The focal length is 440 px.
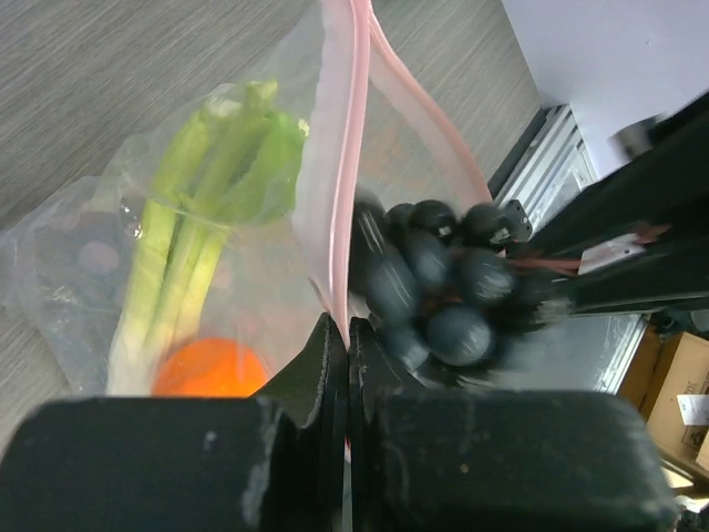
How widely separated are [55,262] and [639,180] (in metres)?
0.367

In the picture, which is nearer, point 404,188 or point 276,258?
point 276,258

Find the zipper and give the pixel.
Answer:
(357, 145)

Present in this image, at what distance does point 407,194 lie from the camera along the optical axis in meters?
0.526

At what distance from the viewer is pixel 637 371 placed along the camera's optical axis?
128.3cm

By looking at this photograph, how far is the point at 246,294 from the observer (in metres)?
0.408

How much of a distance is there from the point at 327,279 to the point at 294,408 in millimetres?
61

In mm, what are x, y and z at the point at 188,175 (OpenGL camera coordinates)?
(-142, 79, -369)

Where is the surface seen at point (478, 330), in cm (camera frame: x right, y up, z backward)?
(3.8, -1.9, -13.4)

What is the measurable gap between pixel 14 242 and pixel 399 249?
0.308 m

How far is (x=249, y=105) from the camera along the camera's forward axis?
0.390 metres

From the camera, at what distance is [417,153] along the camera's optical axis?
52.8 centimetres

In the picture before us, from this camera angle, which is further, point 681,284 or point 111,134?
point 111,134

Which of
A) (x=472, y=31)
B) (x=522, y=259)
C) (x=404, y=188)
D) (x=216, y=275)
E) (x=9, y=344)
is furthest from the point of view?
(x=472, y=31)

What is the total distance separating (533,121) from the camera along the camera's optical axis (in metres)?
0.689

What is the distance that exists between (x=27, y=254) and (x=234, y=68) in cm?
22.6

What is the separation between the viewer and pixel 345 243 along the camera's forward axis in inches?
5.19

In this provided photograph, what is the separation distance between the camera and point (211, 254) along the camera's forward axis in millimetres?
386
